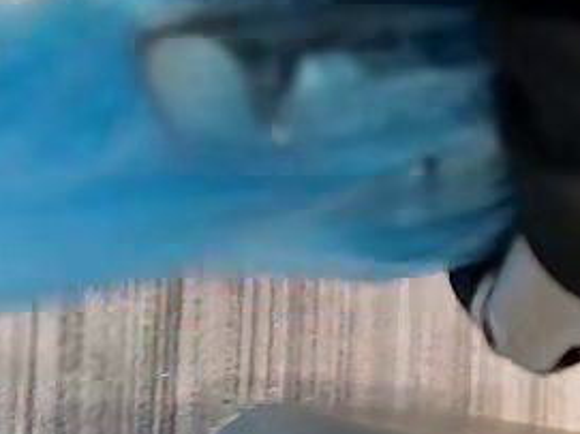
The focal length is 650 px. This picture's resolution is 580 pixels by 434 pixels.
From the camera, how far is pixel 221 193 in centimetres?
10.8

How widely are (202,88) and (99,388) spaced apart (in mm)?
455

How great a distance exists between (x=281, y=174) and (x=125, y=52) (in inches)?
1.06

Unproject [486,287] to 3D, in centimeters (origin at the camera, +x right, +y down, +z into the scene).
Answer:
(3.1, 1.1, 9.8)

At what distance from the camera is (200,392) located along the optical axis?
53.1cm

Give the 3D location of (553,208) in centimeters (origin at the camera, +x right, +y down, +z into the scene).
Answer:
(2.8, -0.1, 6.7)

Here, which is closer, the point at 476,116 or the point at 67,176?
the point at 476,116

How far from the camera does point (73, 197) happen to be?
0.398 feet

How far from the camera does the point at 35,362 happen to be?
0.502 m

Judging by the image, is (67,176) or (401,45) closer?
(401,45)

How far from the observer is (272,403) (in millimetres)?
546

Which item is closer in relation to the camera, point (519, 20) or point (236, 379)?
point (519, 20)

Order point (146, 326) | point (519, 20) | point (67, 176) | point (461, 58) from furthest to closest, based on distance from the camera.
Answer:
point (146, 326), point (67, 176), point (461, 58), point (519, 20)

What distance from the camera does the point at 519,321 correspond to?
91mm

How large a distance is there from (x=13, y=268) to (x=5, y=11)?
0.157ft

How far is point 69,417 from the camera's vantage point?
1.651ft

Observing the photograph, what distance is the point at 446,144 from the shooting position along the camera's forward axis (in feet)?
0.295

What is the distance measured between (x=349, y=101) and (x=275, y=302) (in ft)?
1.565

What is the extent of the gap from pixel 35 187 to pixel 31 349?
41.3 centimetres

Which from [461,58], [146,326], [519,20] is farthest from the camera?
[146,326]

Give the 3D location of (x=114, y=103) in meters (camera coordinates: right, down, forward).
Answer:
(-0.025, -0.016, 0.107)

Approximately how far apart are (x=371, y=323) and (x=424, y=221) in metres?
0.502

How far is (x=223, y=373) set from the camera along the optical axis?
0.537m
